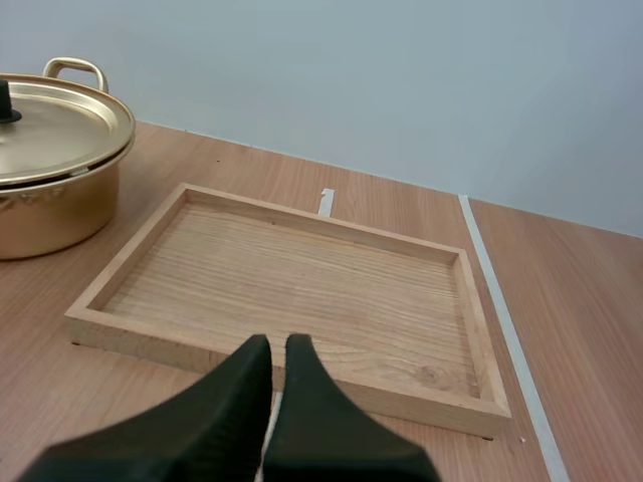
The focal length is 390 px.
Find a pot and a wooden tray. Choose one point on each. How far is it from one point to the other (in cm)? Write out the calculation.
Pot: at (50, 171), depth ≈ 23.7 cm
Wooden tray: at (101, 319), depth ≈ 22.1 cm
Offset across the image ≈ 9.7 cm
Depth offset = 23.7 − 22.1 = 1.6 cm
Straight-line distance = √(offset across the image² + depth offset²) = √(9.7² + 1.6²) = 9.8 cm
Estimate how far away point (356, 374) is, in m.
0.24
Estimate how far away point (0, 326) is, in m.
0.23
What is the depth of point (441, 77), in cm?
40.5
